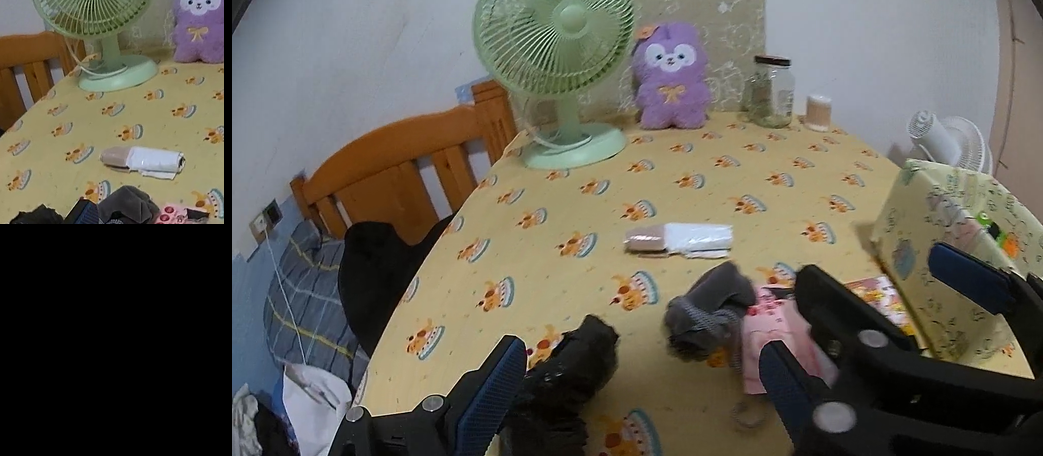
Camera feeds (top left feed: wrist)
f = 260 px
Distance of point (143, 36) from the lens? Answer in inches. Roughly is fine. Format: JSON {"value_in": 27}
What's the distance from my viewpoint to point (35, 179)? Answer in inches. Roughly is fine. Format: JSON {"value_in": 12}
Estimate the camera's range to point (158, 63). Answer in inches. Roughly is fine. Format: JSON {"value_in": 23}
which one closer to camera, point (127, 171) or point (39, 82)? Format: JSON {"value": "point (127, 171)"}
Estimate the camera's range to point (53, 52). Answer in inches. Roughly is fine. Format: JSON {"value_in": 30}
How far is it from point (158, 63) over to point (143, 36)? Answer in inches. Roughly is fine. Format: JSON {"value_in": 5}
